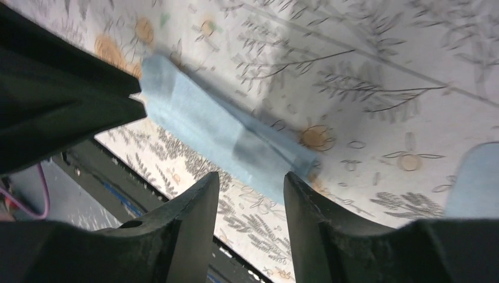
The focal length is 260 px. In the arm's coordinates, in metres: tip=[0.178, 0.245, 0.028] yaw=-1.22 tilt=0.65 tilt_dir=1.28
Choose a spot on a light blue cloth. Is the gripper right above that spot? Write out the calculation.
Light blue cloth: at (239, 144)
Where the gripper would land: (268, 159)
Error right in the picture ≈ -0.021 m
Error up in the picture ≈ 0.006 m
Picture right, in the arm's axes = (cos(yaw), sin(yaw)) = (cos(-1.22), sin(-1.22)) = (0.344, -0.939)
Picture up, in the arm's axes = (-sin(yaw), cos(yaw)) = (0.939, 0.344)
Move = error right * picture right + error up * picture up = -0.021 * (0.344, -0.939) + 0.006 * (0.939, 0.344) = (-0.002, 0.022) m
New position = tip + move = (0.178, 0.245) + (-0.002, 0.022) = (0.176, 0.267) m
Distance to move = sqrt((-0.002)^2 + 0.022^2) = 0.022 m
Lined up (within 0.02 m)? 0.022 >= 0.02, so no
